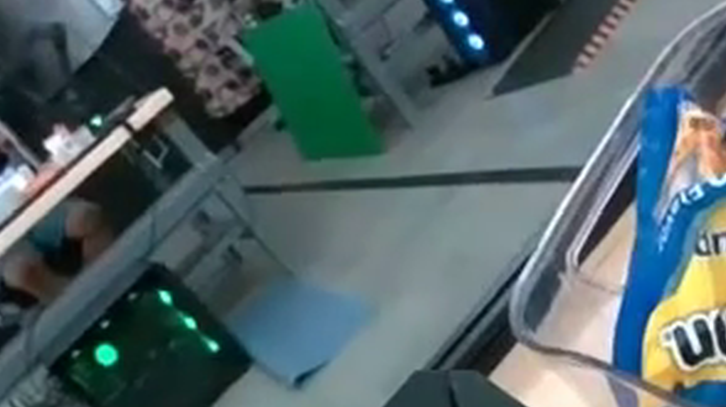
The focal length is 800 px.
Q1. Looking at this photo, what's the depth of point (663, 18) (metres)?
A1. about 2.92 meters

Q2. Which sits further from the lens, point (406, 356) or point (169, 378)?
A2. point (169, 378)

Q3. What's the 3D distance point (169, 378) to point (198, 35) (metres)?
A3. about 1.74 meters

